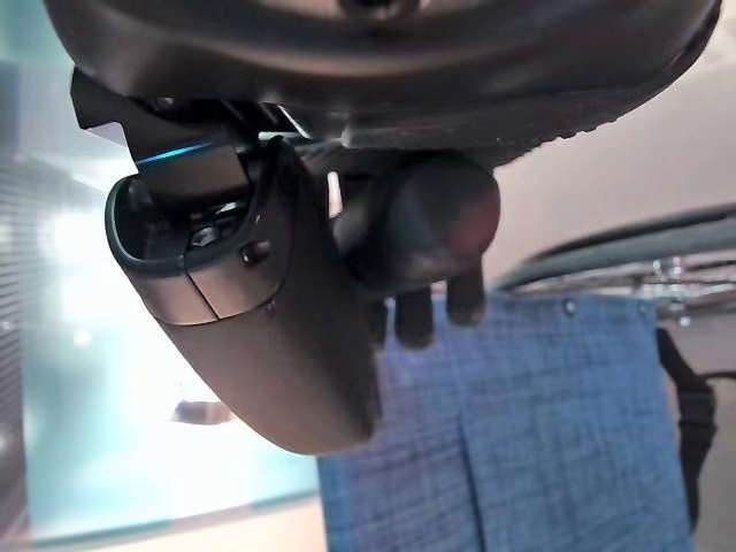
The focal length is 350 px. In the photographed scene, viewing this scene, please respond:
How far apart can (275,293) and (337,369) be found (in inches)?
1.09

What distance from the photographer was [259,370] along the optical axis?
0.231 ft

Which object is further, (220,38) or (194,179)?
(194,179)

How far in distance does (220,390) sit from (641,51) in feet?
0.30

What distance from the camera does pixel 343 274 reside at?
0.07m

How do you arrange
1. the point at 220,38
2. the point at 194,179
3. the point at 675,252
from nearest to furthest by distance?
the point at 220,38, the point at 194,179, the point at 675,252

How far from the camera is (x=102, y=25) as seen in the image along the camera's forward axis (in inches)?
1.44

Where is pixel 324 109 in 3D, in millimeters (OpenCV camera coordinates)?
(-6, -25, 48)

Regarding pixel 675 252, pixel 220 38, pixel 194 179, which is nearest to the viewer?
pixel 220 38

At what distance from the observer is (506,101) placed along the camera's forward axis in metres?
0.05

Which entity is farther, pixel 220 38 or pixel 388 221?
pixel 388 221

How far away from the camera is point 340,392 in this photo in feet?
0.27

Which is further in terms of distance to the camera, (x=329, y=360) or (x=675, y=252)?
(x=675, y=252)

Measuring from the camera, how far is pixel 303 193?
63mm

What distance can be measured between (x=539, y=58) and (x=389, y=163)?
0.135 ft

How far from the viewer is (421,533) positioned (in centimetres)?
19.0

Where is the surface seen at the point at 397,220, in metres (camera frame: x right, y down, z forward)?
(0.006, -0.014, 0.070)

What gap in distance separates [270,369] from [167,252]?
0.03 meters

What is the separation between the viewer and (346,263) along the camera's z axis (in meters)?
0.08

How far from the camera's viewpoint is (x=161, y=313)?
0.06 m

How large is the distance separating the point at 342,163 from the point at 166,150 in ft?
0.13

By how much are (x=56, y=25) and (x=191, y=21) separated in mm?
18

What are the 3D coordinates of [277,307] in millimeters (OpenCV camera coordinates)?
(-16, 3, 61)
